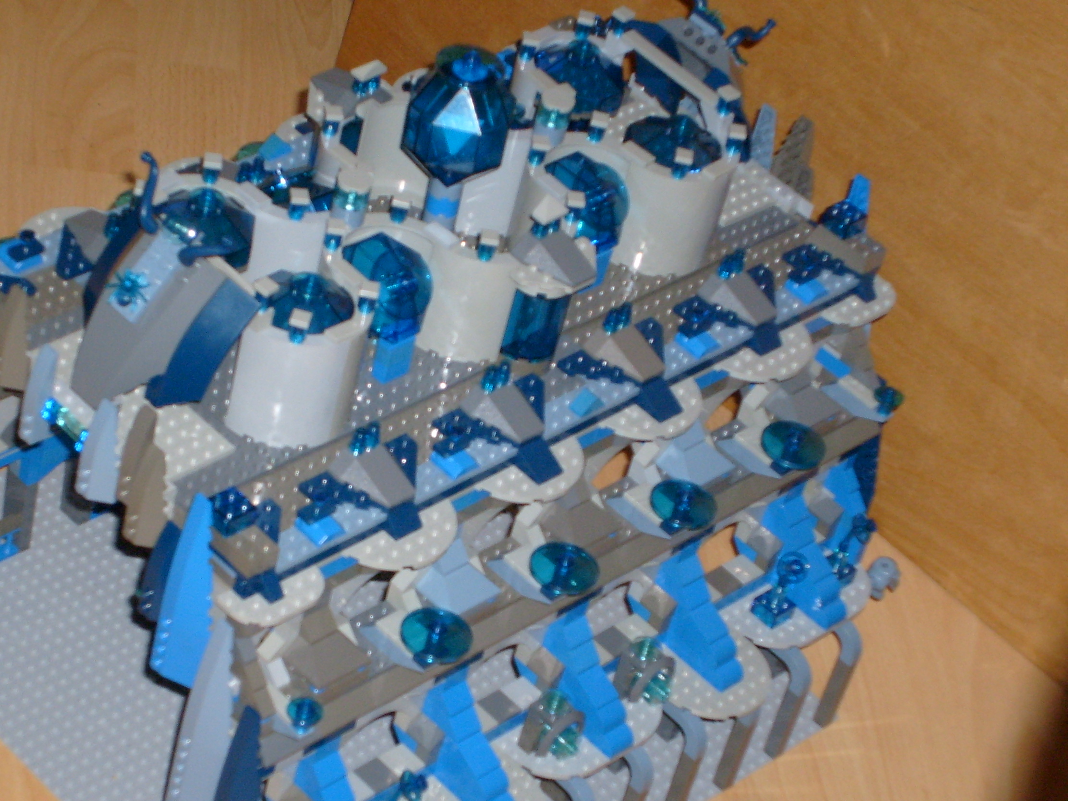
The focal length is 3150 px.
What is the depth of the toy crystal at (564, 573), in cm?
142.6
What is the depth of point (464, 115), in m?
1.41
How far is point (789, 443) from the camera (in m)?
1.52
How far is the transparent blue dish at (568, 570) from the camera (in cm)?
142.6
